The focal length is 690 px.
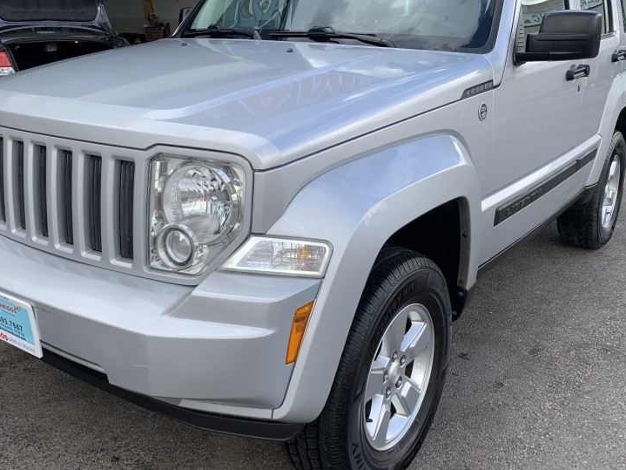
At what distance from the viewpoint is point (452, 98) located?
7.68 ft

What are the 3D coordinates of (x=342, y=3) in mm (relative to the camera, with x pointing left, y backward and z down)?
(-130, -3023, -1025)

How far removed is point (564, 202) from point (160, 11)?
533 inches

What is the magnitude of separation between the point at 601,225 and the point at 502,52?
2.18 metres

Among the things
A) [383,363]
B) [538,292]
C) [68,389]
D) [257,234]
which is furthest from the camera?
[538,292]

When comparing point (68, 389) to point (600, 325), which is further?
point (600, 325)

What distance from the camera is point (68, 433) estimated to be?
255cm

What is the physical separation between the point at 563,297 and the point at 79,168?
2.92 m

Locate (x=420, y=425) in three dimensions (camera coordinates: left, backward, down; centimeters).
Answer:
(-37, -243, 66)

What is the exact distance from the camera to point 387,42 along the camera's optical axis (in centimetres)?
278

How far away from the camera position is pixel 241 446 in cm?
253

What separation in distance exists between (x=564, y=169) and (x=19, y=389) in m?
2.72

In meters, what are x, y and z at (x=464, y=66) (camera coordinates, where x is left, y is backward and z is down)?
(-0.54, -2.48, -0.61)

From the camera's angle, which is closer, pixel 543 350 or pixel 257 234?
pixel 257 234

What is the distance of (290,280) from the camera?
5.67 feet

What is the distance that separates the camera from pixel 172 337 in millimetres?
1687

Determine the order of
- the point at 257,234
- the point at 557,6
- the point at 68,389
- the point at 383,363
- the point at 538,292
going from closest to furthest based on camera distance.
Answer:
the point at 257,234, the point at 383,363, the point at 68,389, the point at 557,6, the point at 538,292

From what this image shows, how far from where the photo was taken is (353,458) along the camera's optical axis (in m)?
2.07

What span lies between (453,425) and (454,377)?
1.21 ft

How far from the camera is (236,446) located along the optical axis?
2.53m

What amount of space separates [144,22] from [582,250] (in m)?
13.3

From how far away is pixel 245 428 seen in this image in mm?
1829

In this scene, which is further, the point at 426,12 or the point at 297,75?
the point at 426,12
